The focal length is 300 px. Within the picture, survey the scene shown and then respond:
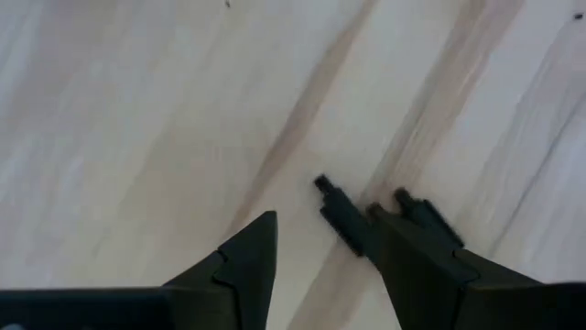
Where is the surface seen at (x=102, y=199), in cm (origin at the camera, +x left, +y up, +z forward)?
(8.6, -1.4, 13.0)

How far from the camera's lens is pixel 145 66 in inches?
5.11

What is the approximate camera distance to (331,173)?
136 millimetres

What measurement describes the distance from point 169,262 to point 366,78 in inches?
4.82

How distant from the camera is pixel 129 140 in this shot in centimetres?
13.0

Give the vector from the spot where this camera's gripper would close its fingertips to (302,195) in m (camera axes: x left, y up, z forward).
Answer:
(0.007, 0.007, 0.026)

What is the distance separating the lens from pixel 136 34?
5.09 inches

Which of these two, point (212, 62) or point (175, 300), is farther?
point (212, 62)

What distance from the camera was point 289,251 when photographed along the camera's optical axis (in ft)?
0.445

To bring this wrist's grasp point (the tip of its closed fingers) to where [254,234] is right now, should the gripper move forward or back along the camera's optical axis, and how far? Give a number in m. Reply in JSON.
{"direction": "back", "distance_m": 0.025}

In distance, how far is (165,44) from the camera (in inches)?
5.12

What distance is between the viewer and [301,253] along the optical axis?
136 millimetres

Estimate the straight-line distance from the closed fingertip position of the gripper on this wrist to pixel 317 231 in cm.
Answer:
2.9

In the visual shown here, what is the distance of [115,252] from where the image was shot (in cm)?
13.1

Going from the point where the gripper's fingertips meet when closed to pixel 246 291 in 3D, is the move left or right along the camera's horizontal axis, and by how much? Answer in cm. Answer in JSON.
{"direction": "left", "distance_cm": 2.1}

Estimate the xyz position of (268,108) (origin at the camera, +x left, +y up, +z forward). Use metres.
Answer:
(0.012, 0.027, 0.134)

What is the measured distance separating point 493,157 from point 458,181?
0.070 ft

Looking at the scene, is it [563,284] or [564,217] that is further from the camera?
[564,217]

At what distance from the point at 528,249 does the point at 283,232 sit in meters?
0.120

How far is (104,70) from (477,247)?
0.190 m

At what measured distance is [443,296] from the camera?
0.063 metres

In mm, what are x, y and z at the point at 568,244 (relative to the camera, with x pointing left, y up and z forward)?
(-134, -37, 144)

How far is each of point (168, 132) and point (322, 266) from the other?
0.302 feet

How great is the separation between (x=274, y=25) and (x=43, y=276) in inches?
5.95

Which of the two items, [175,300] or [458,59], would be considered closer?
[175,300]
